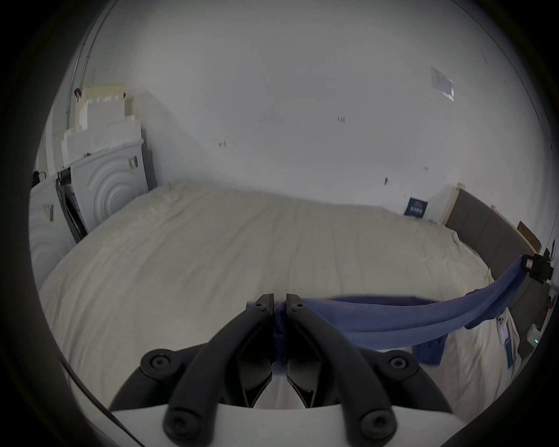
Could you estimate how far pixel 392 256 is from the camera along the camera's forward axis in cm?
50.2

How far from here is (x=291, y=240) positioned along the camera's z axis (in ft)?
1.79

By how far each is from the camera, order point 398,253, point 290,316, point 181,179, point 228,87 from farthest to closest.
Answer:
1. point 181,179
2. point 228,87
3. point 398,253
4. point 290,316

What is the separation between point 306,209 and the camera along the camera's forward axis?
775 millimetres

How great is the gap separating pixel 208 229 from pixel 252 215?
0.19 m

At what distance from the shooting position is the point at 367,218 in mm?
750

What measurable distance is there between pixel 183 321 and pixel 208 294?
87mm

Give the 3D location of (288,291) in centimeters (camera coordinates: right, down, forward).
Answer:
(2.0, 16.0, 36.9)

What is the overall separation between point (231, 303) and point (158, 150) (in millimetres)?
1206

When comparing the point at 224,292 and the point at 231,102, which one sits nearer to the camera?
the point at 224,292

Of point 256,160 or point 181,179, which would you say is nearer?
point 256,160

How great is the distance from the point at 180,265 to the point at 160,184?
102.9 cm

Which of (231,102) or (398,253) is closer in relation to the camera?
(398,253)

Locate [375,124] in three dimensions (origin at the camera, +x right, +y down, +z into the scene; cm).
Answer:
(50.8, -53.1, 68.4)

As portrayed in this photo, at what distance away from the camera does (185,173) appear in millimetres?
981

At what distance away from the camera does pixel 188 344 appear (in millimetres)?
228

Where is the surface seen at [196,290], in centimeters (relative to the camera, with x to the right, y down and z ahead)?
(-19.6, 15.7, 33.7)

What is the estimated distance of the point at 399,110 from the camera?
60.4 cm

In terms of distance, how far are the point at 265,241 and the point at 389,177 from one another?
2.690 feet

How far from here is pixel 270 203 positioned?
0.79 meters

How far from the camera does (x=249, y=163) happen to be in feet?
2.96

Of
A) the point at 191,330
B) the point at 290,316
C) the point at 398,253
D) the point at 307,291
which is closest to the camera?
the point at 290,316

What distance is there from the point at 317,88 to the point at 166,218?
942mm
